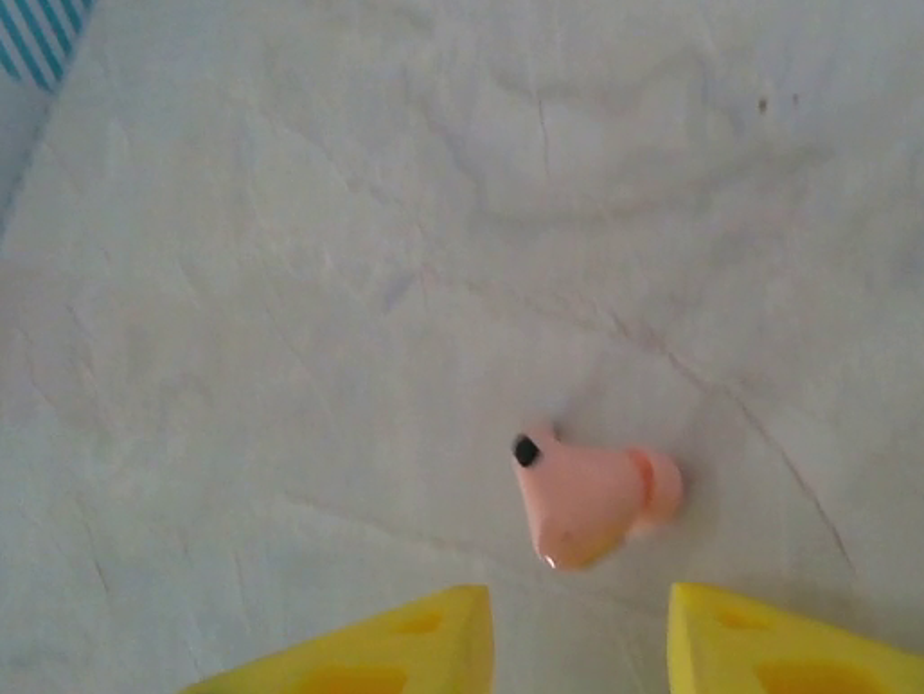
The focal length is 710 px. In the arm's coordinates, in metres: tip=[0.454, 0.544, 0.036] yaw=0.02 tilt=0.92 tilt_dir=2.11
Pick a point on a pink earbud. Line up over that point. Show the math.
Pink earbud: pixel (588, 497)
Spot straight below the gripper: (625, 616)
Error right in the picture ≈ 0.000 m
Error up in the picture ≈ 0.017 m
Picture right, in the arm's axes = (cos(yaw), sin(yaw)) = (cos(0.02), sin(0.02)) = (1.000, 0.020)
Picture up, in the arm's axes = (-sin(yaw), cos(yaw)) = (-0.020, 1.000)
Move = error right × picture right + error up × picture up = 0.000 × (1.000, 0.020) + 0.017 × (-0.020, 1.000) = (0.000, 0.017) m
Goal = tip + move = (0.454, 0.544) + (0.000, 0.017) = (0.454, 0.561) m
Distance to move = √(0.000² + 0.017²) = 0.017 m
Lined up already (within 0.02 m)? 0.017 < 0.02, so yes
